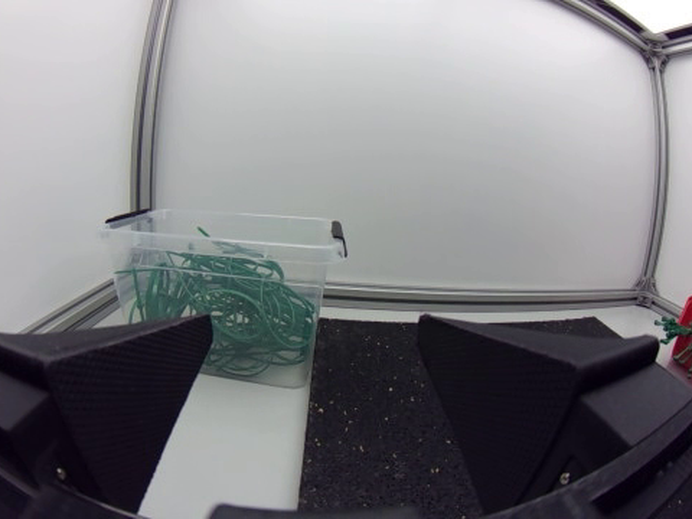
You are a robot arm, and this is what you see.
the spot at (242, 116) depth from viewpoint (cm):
55.9
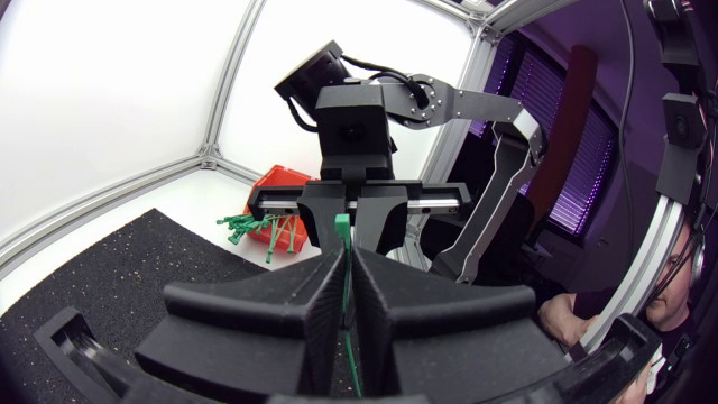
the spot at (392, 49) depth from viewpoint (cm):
67.9
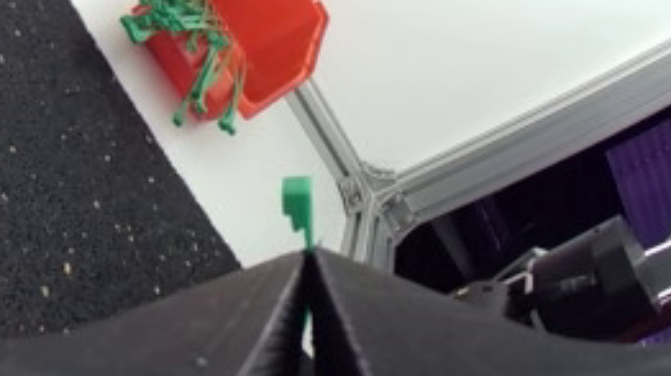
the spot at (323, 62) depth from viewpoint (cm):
80.8
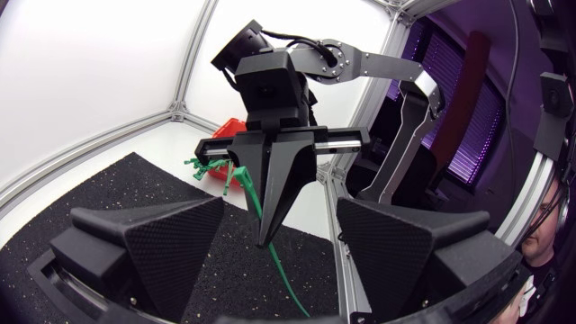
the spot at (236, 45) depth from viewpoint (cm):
19.2
